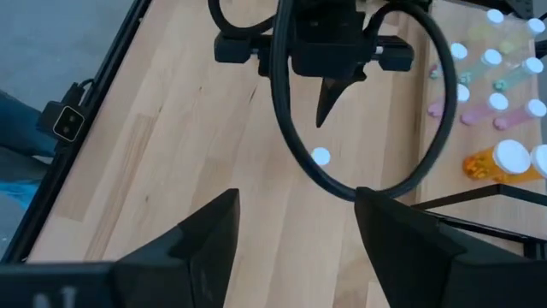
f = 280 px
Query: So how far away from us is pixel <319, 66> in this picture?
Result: Its depth is about 213 millimeters.
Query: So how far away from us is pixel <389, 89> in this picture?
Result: Its depth is about 504 millimeters.
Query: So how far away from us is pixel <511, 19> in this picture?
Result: Its depth is about 528 millimeters.
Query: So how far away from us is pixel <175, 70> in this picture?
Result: Its depth is about 482 millimeters.
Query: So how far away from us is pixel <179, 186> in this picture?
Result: Its depth is about 422 millimeters.
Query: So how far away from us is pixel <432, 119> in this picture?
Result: Its depth is about 442 millimeters.
